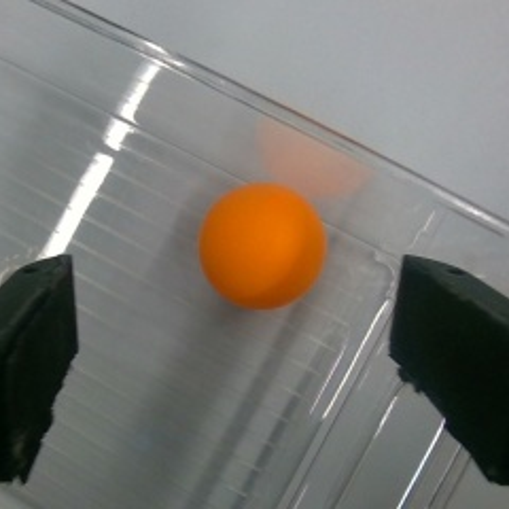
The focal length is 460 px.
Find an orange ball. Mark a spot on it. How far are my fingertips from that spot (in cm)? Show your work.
Where the fingertips would meet: at (236, 281), depth: about 11.2 cm
Orange ball: at (261, 242), depth: about 13.0 cm
Forward = object depth - fingertip depth = 13.0 - 11.2 = 1.8 cm
Right of the fingertips: about 0.9 cm
Down from the fingertips: about -1.0 cm
Straight-line distance = sqrt(forward^2 + right^2 + down^2) = sqrt(1.8^2 + 0.9^2 + (-1.0)^2) = 2.2 cm
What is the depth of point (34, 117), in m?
0.182
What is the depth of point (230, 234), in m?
0.133
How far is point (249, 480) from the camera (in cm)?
17.0
